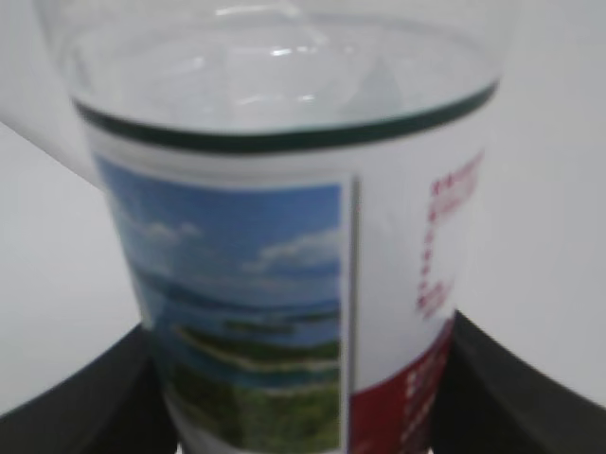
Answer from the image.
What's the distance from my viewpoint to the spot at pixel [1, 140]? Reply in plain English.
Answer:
Looking through the camera, the spot at pixel [1, 140] is about 427 mm away.
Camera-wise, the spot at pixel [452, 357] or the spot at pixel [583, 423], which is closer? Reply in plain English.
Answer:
Of the spot at pixel [452, 357] and the spot at pixel [583, 423], the camera is closer to the spot at pixel [583, 423].
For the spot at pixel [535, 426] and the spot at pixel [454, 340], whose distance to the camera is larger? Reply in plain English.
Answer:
Looking at the spot at pixel [535, 426] and the spot at pixel [454, 340], the one further back is the spot at pixel [454, 340].
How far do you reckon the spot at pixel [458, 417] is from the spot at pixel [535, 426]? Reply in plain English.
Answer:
Taking depth into account, the spot at pixel [458, 417] and the spot at pixel [535, 426] are 27 mm apart.
